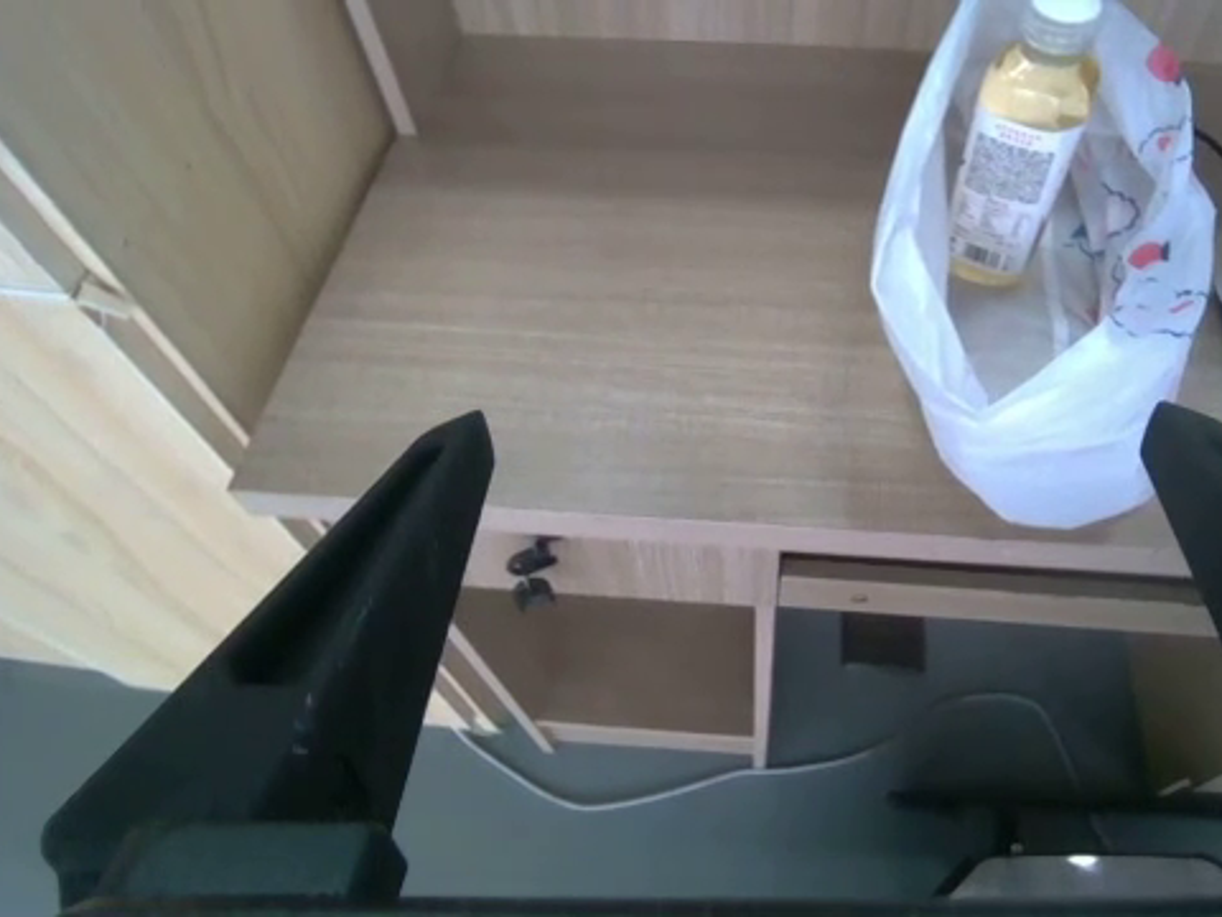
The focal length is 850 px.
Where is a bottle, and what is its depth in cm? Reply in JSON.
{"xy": [1032, 110], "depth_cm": 46.2}
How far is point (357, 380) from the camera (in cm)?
52.9
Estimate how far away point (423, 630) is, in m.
0.104
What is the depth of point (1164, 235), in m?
0.517
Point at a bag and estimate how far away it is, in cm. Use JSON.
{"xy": [1017, 355], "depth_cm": 53.3}
